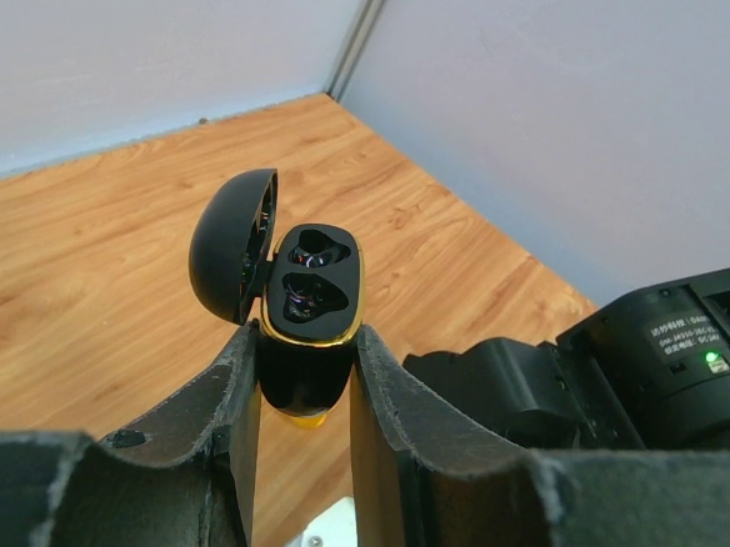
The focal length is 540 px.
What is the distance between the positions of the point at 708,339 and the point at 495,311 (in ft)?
1.59

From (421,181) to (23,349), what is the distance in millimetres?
631

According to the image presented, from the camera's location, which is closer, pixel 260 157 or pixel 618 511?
pixel 618 511

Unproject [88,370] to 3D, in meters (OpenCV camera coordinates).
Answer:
(-0.229, 0.080, 0.426)

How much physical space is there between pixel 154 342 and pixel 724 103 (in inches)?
28.89

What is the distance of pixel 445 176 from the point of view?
3.118 feet

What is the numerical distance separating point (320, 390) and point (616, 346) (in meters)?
0.19

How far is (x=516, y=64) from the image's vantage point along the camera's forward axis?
0.82m

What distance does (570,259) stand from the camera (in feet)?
2.92

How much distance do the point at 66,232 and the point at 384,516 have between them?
0.53 m

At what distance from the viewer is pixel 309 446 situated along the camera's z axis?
473 millimetres

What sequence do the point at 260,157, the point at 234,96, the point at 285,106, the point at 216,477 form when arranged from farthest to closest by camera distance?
the point at 285,106
the point at 234,96
the point at 260,157
the point at 216,477

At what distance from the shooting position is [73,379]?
1.366 feet

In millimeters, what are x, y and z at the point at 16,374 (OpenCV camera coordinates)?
(-273, 79, 398)

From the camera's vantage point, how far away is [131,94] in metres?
0.61

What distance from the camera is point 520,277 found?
809mm

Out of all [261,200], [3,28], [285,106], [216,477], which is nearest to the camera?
[216,477]

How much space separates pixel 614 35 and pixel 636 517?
0.84 m

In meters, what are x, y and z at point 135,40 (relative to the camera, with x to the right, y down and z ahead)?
(-0.251, -0.256, 0.566)

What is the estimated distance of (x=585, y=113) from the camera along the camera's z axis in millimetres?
798

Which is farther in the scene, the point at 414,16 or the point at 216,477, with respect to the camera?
the point at 414,16

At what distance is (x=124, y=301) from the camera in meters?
0.49

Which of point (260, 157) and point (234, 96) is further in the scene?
point (234, 96)
